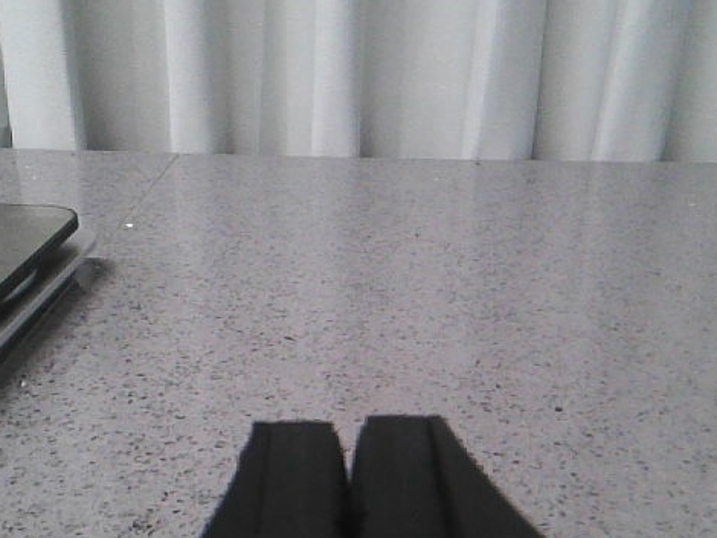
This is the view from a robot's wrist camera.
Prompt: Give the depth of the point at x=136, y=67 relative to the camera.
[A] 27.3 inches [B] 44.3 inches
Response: [A] 27.3 inches

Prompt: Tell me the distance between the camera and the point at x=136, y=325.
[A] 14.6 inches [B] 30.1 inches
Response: [A] 14.6 inches

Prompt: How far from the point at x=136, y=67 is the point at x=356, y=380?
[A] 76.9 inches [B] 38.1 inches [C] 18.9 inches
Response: [C] 18.9 inches

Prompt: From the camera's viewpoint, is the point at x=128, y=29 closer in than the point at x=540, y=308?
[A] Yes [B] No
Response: [B] No

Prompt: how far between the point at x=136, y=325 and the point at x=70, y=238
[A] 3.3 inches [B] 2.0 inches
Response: [A] 3.3 inches

